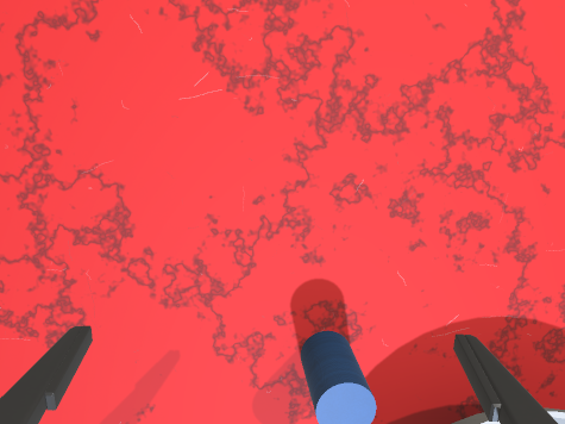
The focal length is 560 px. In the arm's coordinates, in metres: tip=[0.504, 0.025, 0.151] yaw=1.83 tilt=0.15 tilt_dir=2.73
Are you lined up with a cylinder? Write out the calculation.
Cylinder: at (336, 380)
Going straight down, the gripper lands at: (246, 198)
Gap right in the image ≈ 0.037 m
Gap up in the image ≈ -0.069 m
Image right, in the arm's axes = (cos(yaw), sin(yaw)) = (cos(1.83), sin(1.83)) = (-0.256, 0.967)
Image up, in the arm's axes = (-sin(yaw), cos(yaw)) = (-0.967, -0.256)
Move = gap right · image right + gap up · image up = 0.037 · (-0.256, 0.967) + (-0.069) · (-0.967, -0.256) = (0.057, 0.053) m
Goal = tip + move = (0.504, 0.025) + (0.057, 0.053) = (0.561, 0.078) m
Distance to move = √(0.057² + 0.053²) = 0.078 m
Lined up (within 0.02 m)? 0.078 ≥ 0.02, so no
